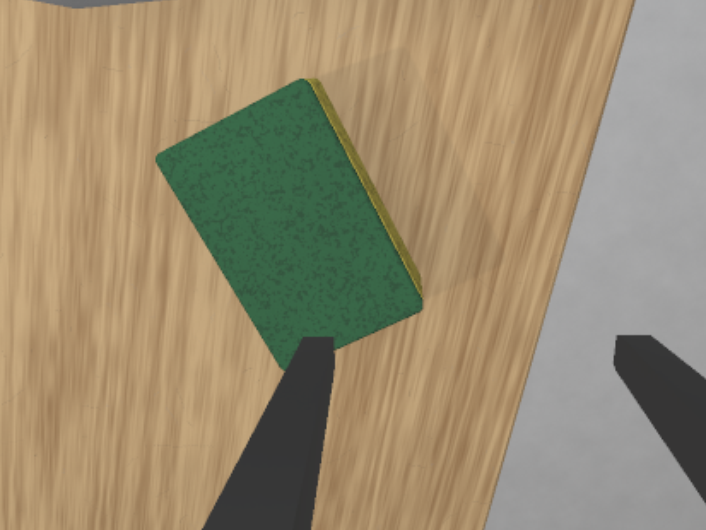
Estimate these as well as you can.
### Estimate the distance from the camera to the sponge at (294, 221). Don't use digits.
two hundred thirty-four millimetres

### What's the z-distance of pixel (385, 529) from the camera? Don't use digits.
three hundred twenty-eight millimetres

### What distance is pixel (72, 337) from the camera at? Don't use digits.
three hundred four millimetres

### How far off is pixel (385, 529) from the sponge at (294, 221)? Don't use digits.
one hundred ninety-seven millimetres

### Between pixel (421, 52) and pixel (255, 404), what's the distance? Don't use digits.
one hundred ninety-nine millimetres

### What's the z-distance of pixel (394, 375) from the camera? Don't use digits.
two hundred ninety-six millimetres

